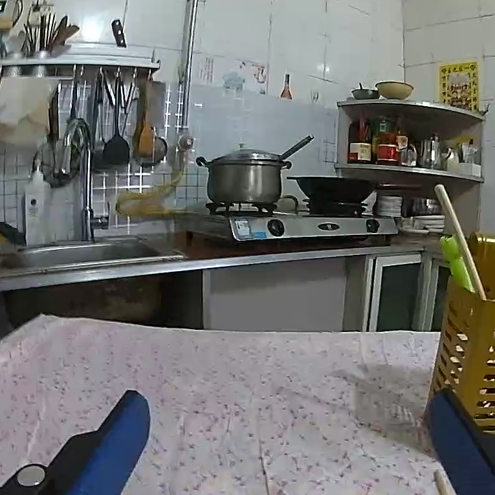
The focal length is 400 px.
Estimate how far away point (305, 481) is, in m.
0.242
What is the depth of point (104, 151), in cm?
113.1
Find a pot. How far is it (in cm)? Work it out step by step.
Position in the image: (245, 176)
Edges: (254, 150), (265, 204)
Apparent size = sqrt((265 - 254)^2 + (204 - 150)^2) = 55 px
Real size: about 17.2 cm
Depth = focal length * real size / apparent size = 400 * 17.2 / 55 = 125.1 cm
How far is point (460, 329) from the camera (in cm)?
26.3
